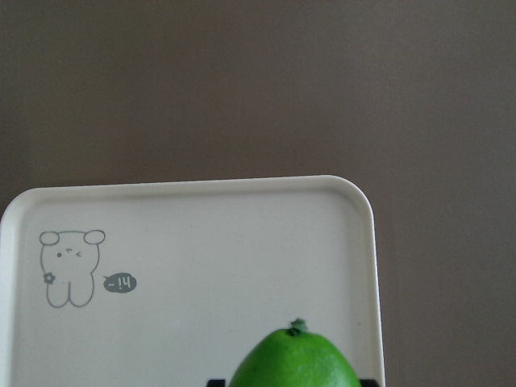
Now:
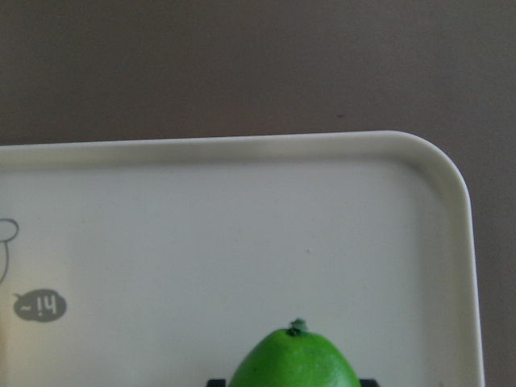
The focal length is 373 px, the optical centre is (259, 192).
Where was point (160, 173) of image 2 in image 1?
[191, 201]
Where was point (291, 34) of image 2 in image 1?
[271, 114]
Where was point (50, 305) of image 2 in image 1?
[126, 283]
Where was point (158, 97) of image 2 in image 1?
[190, 154]
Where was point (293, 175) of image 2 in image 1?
[272, 202]
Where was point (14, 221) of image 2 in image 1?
[102, 231]
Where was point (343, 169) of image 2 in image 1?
[302, 198]
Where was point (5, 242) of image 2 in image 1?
[97, 244]
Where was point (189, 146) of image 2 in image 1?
[209, 185]
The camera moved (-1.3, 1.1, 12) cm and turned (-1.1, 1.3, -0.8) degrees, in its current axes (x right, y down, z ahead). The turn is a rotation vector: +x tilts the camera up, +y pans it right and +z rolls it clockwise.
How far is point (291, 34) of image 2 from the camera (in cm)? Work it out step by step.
In image 1: (271, 114)
Lens distortion: small
Corrected for the turn = (271, 114) rotated by (1.1, -1.3, 0.8) degrees = (264, 107)
Shift in y = 107 - 34 = 73 px
Pixels from centre = 107 - 192 = -85 px
Depth = (focal length * move down - pixels from centre * move ahead) / shift = (373 * 1.1 - (-85) * 12) / 73 = (410.3 - (-1020)) / 73 = 1430.3 / 73 = 19.6 cm
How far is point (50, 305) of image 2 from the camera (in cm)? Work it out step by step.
In image 1: (126, 283)
Lens distortion: small
Corrected for the turn = (126, 283) rotated by (1.1, -1.3, 0.8) degrees = (116, 274)
Shift in x = 116 - 50 = 66 px
Pixels from centre = 116 - 259 = -143 px
Depth = (focal length * move right - pixels from centre * move ahead) / shift = (373 * (-1.3) - (-143) * 12) / 66 = (-484.9 - (-1716)) / 66 = 1231.1 / 66 = 18.7 cm
